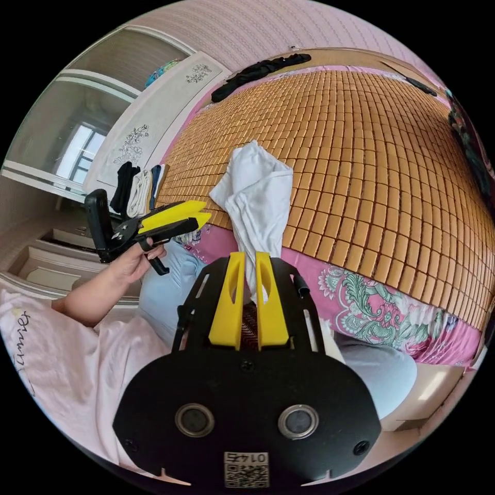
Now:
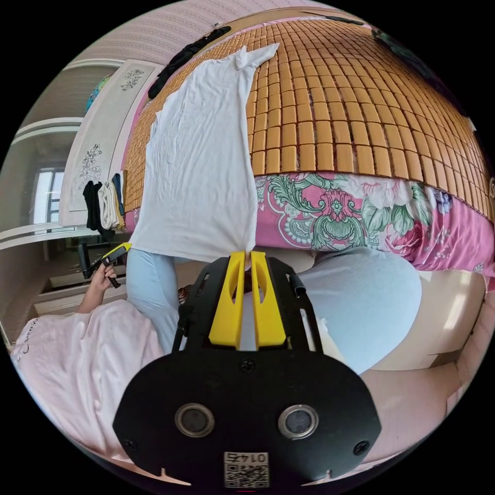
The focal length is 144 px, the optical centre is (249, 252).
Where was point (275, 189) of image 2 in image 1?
[348, 285]
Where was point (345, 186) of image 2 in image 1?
[398, 303]
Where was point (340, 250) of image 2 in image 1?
[373, 343]
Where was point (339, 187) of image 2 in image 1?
[395, 302]
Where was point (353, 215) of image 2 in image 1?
[395, 326]
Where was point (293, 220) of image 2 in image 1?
[352, 316]
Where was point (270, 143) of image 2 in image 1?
[358, 239]
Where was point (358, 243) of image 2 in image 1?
[387, 342]
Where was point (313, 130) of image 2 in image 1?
[395, 243]
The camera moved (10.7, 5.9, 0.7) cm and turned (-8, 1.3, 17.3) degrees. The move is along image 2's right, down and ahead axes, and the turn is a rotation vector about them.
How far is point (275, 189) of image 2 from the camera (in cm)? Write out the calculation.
In image 1: (348, 285)
Lens distortion: too large to triangulate
Estimated depth ≈ 17.0 cm
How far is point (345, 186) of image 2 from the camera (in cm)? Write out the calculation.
In image 1: (398, 303)
Lens distortion: too large to triangulate
Estimated depth ≈ 12.8 cm
